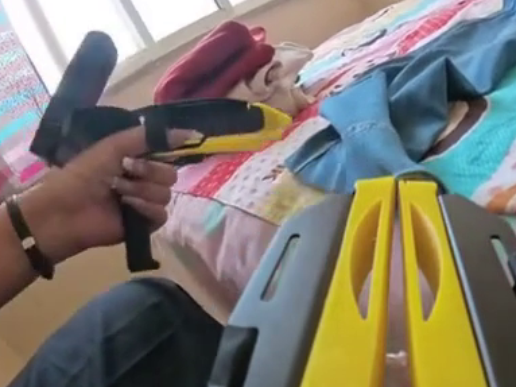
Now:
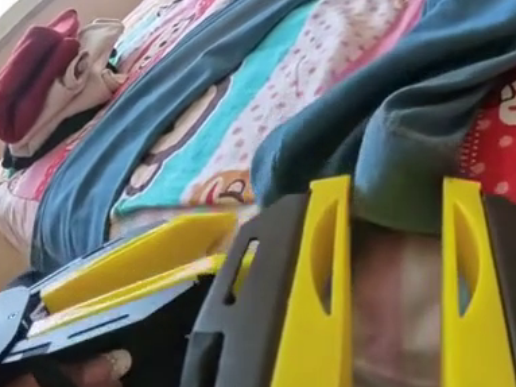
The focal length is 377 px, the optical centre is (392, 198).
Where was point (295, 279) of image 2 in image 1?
moved
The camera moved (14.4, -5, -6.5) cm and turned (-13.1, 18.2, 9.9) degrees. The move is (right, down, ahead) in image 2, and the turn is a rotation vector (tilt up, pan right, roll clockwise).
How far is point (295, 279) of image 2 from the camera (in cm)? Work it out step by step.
In image 1: it moved, so can't triangulate
Estimated depth ≈ 8.3 cm
